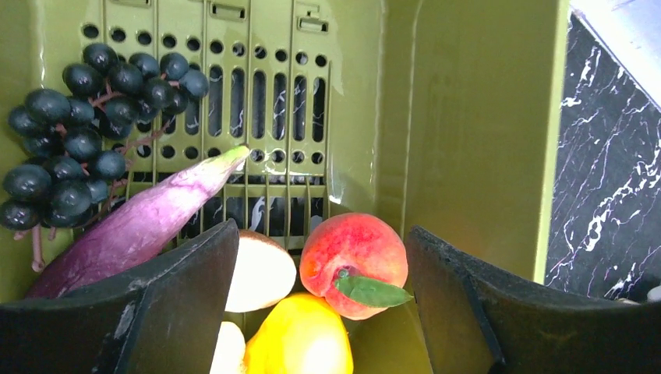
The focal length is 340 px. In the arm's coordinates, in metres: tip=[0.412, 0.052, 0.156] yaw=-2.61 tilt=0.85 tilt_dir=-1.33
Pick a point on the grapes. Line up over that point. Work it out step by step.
Grapes: at (70, 132)
Going straight down, the gripper lands at: (274, 203)
Offset right in the picture ≈ -0.121 m
Offset up in the picture ≈ 0.048 m
Picture right, in the arm's axes = (cos(yaw), sin(yaw)) = (cos(-2.61), sin(-2.61)) = (-0.862, -0.507)
Picture up, in the arm's axes = (-sin(yaw), cos(yaw)) = (0.507, -0.862)
Move = offset right × picture right + offset up × picture up = -0.121 × (-0.862, -0.507) + 0.048 × (0.507, -0.862) = (0.129, 0.020) m
Target = tip + move = (0.412, 0.052) + (0.129, 0.020) = (0.541, 0.072) m
Distance to move = √(0.129² + 0.020²) = 0.131 m
Lined up already (within 0.02 m)? 0.131 ≥ 0.02, so no
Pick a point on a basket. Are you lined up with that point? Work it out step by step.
Basket: at (468, 140)
Going straight down, the gripper lands at: (274, 203)
Offset right in the picture ≈ 0.094 m
Offset up in the picture ≈ 0.044 m
Picture right, in the arm's axes = (cos(yaw), sin(yaw)) = (cos(-2.61), sin(-2.61)) = (-0.862, -0.507)
Picture up, in the arm's axes = (-sin(yaw), cos(yaw)) = (0.507, -0.862)
Move = offset right × picture right + offset up × picture up = 0.094 × (-0.862, -0.507) + 0.044 × (0.507, -0.862) = (-0.059, -0.086) m
Target = tip + move = (0.412, 0.052) + (-0.059, -0.086) = (0.353, -0.034) m
Distance to move = √((-0.059)² + (-0.086)²) = 0.104 m
Lined up (within 0.02 m)? 0.104 ≥ 0.02, so no
